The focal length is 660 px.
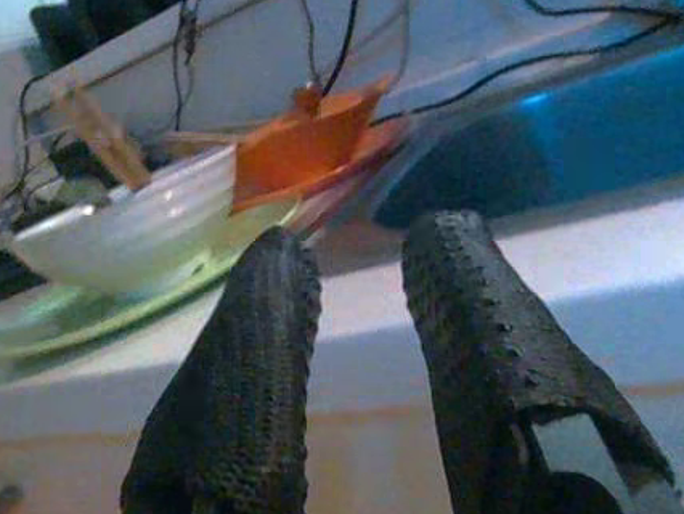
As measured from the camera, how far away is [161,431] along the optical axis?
66mm

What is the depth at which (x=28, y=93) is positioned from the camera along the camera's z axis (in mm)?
982

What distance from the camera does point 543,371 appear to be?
6.5 centimetres

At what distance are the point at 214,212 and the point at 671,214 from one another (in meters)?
0.266

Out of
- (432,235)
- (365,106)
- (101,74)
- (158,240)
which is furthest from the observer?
(101,74)

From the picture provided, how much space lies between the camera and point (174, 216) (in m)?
0.382

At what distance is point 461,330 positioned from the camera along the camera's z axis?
75mm

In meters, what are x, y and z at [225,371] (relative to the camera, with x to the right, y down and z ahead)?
(-0.013, 0.012, 0.069)

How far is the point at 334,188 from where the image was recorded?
0.552m

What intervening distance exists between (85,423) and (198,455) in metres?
0.313

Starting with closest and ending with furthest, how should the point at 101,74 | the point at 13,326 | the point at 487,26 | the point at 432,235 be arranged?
the point at 432,235
the point at 13,326
the point at 487,26
the point at 101,74

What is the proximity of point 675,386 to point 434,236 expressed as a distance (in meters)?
0.153

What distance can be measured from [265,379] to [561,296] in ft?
0.547

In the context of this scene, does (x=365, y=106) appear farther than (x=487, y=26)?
No

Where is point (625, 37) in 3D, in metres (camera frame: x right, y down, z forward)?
(0.283, -0.220, 0.638)

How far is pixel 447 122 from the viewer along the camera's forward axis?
0.637 m

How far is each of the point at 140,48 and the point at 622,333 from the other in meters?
0.813

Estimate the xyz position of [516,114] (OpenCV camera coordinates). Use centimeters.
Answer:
(16.6, -13.6, 61.1)

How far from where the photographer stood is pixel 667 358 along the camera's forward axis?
0.672 ft

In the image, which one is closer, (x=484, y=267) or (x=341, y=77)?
(x=484, y=267)

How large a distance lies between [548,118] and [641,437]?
59.2 centimetres

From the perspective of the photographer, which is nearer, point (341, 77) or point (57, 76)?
point (341, 77)

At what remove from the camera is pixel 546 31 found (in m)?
0.675
